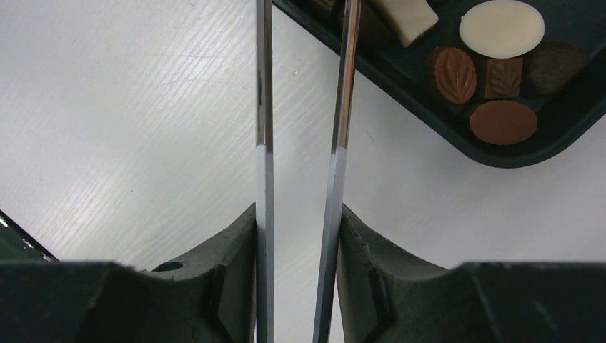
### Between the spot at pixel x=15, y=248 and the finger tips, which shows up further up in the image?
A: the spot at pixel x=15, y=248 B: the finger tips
B

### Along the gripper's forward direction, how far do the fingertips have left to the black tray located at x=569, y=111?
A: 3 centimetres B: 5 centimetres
B

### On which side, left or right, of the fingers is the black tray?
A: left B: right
B

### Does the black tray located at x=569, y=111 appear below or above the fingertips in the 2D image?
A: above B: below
A

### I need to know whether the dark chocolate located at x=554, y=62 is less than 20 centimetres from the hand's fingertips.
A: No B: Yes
B

